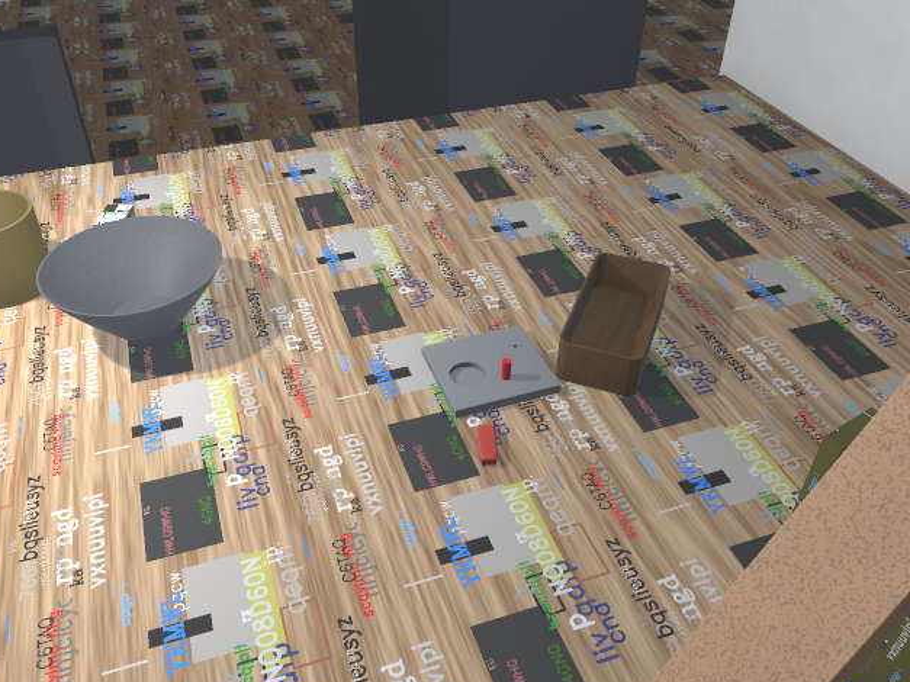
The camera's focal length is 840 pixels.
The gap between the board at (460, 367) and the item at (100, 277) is 7.2 inches.
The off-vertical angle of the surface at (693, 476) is 90°.
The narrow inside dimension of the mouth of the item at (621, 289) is 2.5 inches.
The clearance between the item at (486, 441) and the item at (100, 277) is 9.9 inches.
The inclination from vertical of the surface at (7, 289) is 4°.
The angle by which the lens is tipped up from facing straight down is 51°.
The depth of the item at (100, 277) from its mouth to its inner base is 2.3 inches.
